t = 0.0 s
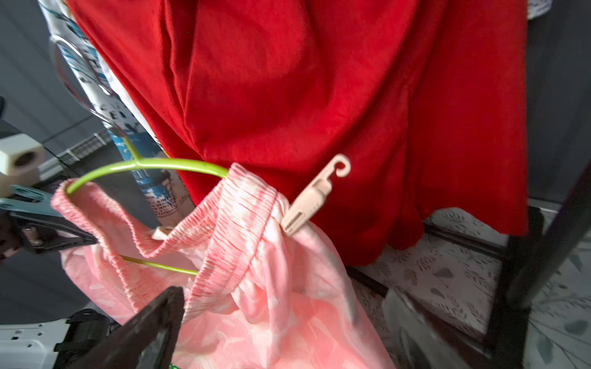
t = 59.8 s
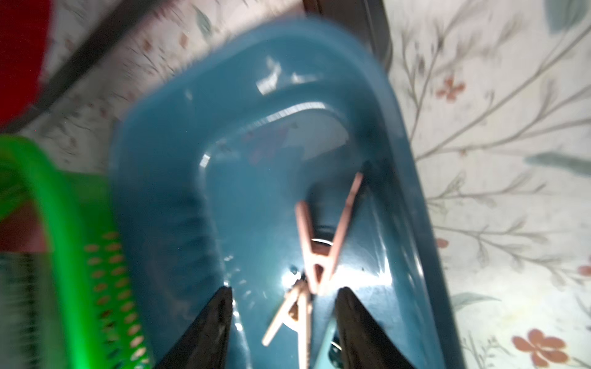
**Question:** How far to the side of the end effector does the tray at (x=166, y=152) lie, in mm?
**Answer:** Left 87 mm

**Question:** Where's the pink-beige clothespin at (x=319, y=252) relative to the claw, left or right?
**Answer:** Right

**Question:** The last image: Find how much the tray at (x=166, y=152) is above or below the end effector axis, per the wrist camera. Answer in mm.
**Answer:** Up 38 mm

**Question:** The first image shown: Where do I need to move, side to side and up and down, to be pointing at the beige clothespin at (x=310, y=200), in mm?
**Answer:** Right 14 mm, up 17 mm

